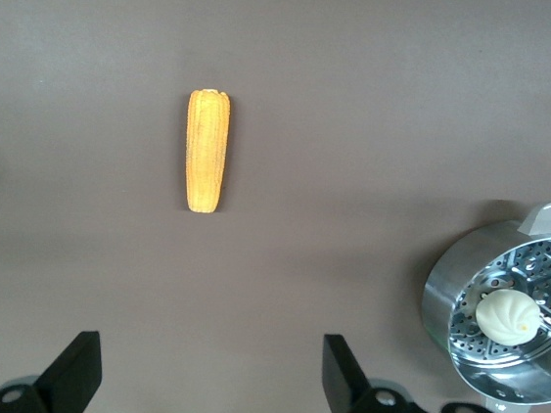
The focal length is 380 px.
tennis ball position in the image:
not in view
distance from camera to the corn:
456 mm
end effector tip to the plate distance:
can't see any plate
